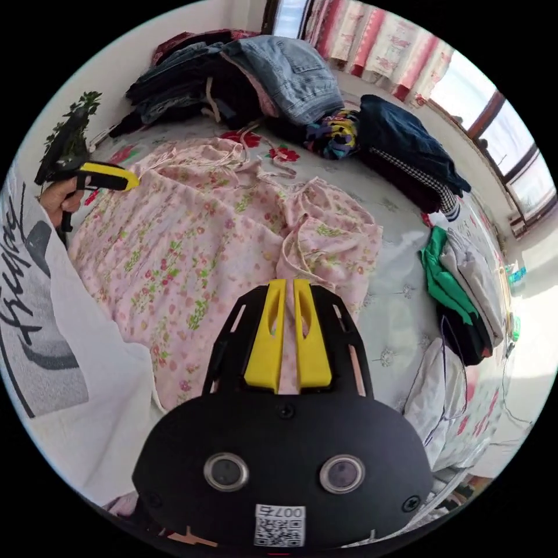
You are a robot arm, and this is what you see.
**Out of the point at (197, 256) and the point at (379, 164), which one is the farther away?**
The point at (379, 164).

**Out of the point at (285, 207) and the point at (414, 197), which one is the farther away?**
The point at (414, 197).

**Out of the point at (413, 327) and the point at (362, 147), which one is the farther away?**
The point at (362, 147).

**Find the depth of the point at (404, 372). In metres, please.**
0.27 meters.

**how far apart the point at (413, 327) and the point at (404, 372)
In metres, please.**
0.11 meters.

**Find the distance between the point at (197, 256) and the point at (414, 197). In metres, please.**
0.68 meters.

**How far apart, point to point, are the point at (379, 164) and the point at (362, 147)? In metres, please.**
0.08 meters.

